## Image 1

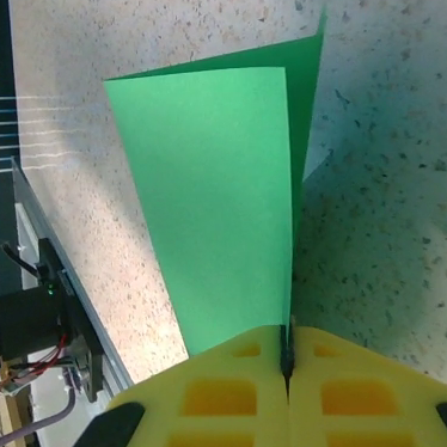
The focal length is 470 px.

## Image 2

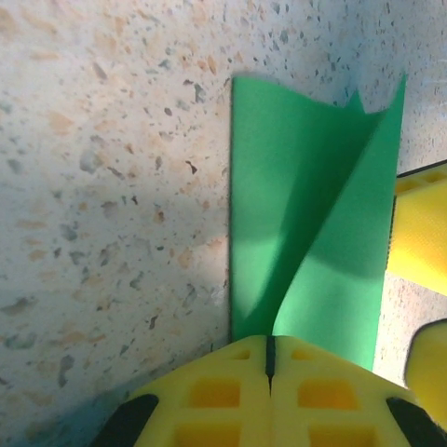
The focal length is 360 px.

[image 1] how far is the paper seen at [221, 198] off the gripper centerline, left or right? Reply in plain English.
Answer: For the paper seen at [221, 198]: 16mm left.
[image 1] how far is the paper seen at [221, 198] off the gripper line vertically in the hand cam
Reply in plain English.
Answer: The paper seen at [221, 198] is 19mm up.
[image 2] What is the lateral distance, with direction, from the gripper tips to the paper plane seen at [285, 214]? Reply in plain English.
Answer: 3mm right, roughly.
